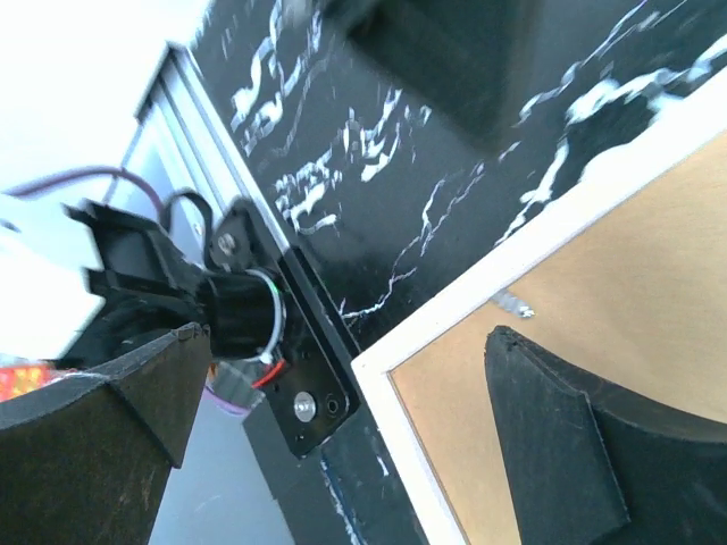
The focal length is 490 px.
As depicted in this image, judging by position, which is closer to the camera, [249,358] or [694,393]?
[694,393]

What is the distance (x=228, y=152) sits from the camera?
41.8cm

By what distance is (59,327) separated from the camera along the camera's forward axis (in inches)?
9.07

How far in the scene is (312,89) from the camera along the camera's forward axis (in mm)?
352

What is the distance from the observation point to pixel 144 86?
1.674ft

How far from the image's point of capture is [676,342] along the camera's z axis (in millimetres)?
185

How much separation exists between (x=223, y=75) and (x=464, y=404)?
1.149 feet

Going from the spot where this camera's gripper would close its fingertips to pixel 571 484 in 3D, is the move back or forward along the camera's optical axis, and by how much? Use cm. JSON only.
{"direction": "back", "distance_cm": 6.2}

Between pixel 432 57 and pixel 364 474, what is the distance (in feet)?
0.784

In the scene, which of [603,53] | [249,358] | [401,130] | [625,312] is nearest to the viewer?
[625,312]

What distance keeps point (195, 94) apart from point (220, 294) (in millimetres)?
247

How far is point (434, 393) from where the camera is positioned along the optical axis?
255mm

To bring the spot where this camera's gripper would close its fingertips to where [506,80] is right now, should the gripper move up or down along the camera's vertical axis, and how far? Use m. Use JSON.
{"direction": "up", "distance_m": 0.084}

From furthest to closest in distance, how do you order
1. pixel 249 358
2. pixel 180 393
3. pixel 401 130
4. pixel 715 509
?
pixel 249 358
pixel 401 130
pixel 180 393
pixel 715 509

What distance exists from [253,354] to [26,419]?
26.2 centimetres

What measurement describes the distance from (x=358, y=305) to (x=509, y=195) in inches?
4.55

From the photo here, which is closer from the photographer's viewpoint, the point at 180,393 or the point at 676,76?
the point at 180,393

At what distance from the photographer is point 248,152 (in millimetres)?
400

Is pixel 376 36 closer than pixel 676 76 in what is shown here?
Yes

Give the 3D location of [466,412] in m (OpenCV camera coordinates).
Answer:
(0.051, 0.069, 0.242)

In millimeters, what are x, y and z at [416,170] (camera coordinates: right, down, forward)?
(31, -59, 286)

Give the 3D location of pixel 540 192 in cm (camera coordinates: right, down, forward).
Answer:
(8.5, -3.9, 23.7)

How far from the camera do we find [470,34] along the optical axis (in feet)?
0.512

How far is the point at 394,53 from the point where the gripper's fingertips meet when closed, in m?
0.098

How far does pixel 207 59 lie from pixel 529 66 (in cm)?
32.1

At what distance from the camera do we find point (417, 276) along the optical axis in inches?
11.08

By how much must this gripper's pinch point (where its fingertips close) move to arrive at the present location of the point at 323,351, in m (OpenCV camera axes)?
(-0.020, 0.032, 0.172)
